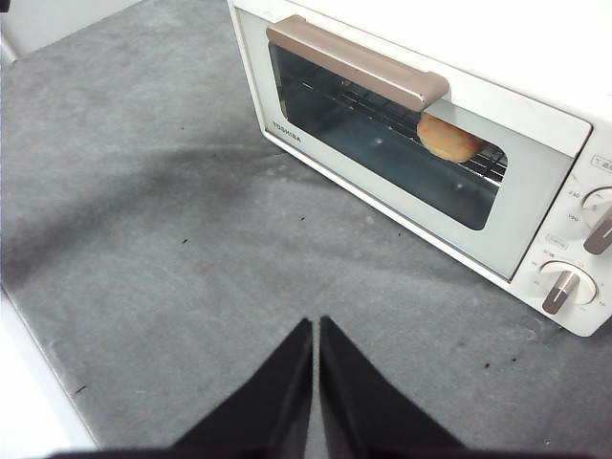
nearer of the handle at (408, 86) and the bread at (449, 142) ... handle
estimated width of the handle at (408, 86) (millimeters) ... 25
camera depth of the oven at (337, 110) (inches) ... 18.3
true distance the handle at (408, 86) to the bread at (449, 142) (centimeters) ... 8.1
